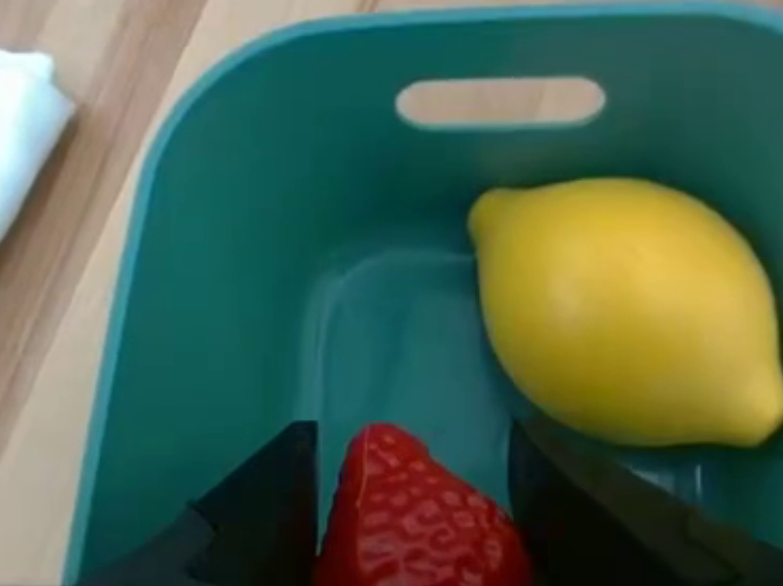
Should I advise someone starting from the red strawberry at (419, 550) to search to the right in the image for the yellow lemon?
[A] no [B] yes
B
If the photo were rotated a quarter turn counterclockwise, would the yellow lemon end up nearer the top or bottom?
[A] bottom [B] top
B
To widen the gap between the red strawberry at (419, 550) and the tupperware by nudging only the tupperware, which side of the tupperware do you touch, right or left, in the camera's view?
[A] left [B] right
B
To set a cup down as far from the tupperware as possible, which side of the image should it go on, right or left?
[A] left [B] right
B
